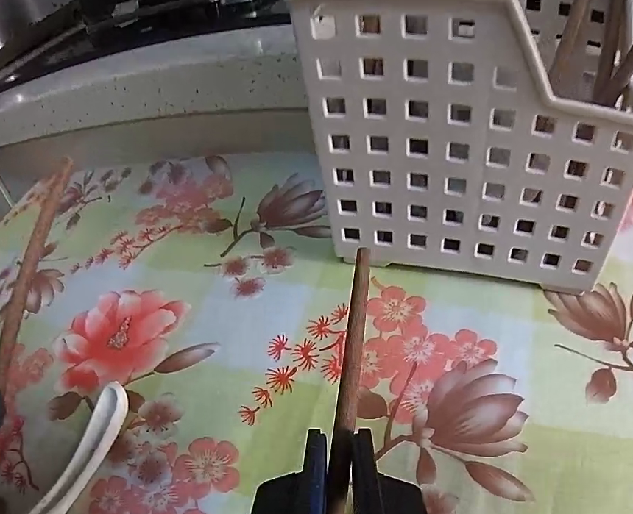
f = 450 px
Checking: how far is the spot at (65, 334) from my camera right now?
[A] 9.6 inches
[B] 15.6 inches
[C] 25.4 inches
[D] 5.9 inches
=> A
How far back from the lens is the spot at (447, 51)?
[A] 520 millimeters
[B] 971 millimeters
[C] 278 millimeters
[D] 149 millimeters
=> D
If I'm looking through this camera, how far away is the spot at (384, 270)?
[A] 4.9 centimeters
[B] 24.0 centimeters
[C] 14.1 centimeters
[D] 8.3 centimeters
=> B
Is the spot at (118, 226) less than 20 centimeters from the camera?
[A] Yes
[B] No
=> B
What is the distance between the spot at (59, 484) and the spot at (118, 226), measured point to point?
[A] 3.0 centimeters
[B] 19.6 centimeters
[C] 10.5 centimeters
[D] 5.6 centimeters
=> B
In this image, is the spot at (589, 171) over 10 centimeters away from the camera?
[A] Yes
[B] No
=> A
